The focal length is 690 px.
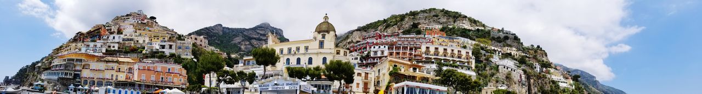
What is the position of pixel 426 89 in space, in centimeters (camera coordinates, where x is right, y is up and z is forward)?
(569, -317, 5197)

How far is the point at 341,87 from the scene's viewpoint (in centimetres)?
5222

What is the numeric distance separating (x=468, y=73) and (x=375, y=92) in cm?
1963

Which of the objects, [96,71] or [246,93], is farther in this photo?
[96,71]

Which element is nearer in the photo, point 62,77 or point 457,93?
point 457,93

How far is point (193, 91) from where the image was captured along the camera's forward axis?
2515 inches

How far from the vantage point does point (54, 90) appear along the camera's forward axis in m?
73.7

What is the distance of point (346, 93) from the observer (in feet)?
181

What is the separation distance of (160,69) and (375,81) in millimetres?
28538

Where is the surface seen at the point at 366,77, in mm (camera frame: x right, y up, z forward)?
(1309, -2666, 60188)

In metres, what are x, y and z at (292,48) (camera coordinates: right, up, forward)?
(-6.08, -0.17, 72.12)

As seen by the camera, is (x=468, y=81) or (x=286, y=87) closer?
(x=286, y=87)

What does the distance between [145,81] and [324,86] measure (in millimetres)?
32020

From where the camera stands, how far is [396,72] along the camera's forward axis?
58.6m

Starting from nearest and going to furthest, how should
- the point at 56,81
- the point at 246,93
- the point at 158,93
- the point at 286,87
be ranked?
the point at 286,87 → the point at 246,93 → the point at 158,93 → the point at 56,81

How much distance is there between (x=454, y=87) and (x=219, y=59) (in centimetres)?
1926

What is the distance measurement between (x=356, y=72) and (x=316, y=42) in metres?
13.2

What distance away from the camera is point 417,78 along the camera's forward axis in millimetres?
60031

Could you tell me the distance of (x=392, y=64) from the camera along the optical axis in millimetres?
62312

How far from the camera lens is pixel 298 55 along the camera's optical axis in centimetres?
7106

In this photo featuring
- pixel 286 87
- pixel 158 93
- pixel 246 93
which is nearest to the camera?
pixel 286 87

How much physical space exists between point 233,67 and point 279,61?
29.0 feet

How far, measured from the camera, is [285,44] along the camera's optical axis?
7319 centimetres
